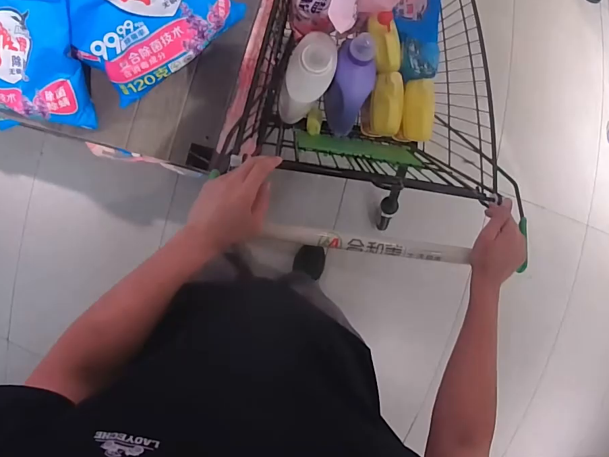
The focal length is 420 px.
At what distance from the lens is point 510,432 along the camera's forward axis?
1705mm

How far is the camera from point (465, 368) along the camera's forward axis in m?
0.516

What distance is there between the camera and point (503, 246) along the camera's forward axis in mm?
579

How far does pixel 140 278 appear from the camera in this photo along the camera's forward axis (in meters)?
0.445

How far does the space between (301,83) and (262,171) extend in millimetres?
333

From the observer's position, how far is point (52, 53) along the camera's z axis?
467mm

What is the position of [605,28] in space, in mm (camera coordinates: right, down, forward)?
(1542, -922, 1468)

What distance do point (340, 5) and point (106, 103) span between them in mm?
463

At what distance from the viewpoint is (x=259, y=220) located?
1.823 ft

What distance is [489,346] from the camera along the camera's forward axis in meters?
0.533

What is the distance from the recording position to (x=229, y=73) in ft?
2.087

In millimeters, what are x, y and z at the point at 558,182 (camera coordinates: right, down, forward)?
(1094, -172, 1523)

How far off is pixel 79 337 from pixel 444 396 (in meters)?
0.451

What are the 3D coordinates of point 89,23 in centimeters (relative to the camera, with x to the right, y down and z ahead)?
(-29.4, -28.7, 47.1)

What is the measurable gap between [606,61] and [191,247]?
2.099 metres

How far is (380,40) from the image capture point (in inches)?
33.87

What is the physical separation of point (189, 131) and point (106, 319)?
35.6 cm

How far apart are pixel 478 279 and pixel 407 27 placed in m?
0.633
